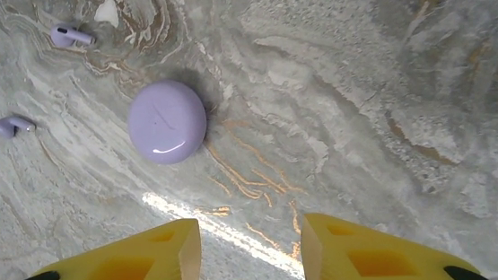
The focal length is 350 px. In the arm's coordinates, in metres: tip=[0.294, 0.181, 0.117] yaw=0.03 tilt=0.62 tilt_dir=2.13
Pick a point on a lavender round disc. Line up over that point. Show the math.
Lavender round disc: pixel (167, 121)
Where the gripper would land: (313, 176)
Gap right in the picture ≈ -0.077 m
Gap up in the picture ≈ 0.030 m
Picture right, in the arm's axes = (cos(yaw), sin(yaw)) = (cos(0.03), sin(0.03)) = (1.000, 0.030)
Picture up, in the arm's axes = (-sin(yaw), cos(yaw)) = (-0.030, 1.000)
Move = gap right * picture right + gap up * picture up = -0.077 * (1.000, 0.030) + 0.030 * (-0.030, 1.000) = (-0.078, 0.028) m
New position = tip + move = (0.294, 0.181) + (-0.078, 0.028) = (0.216, 0.209) m
Length of the move = sqrt((-0.078)^2 + 0.028^2) = 0.083 m
Lined up before moving (within 0.02 m)? 0.083 >= 0.02, so no
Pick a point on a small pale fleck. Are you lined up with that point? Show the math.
Small pale fleck: pixel (107, 13)
Where the gripper would land: (313, 176)
Gap right in the picture ≈ -0.137 m
Gap up in the picture ≈ 0.104 m
Picture right, in the arm's axes = (cos(yaw), sin(yaw)) = (cos(0.03), sin(0.03)) = (1.000, 0.030)
Picture up, in the arm's axes = (-sin(yaw), cos(yaw)) = (-0.030, 1.000)
Move = gap right * picture right + gap up * picture up = -0.137 * (1.000, 0.030) + 0.104 * (-0.030, 1.000) = (-0.140, 0.100) m
New position = tip + move = (0.294, 0.181) + (-0.140, 0.100) = (0.154, 0.281) m
Length of the move = sqrt((-0.140)^2 + 0.100^2) = 0.172 m
Lined up (within 0.02 m)? 0.172 >= 0.02, so no
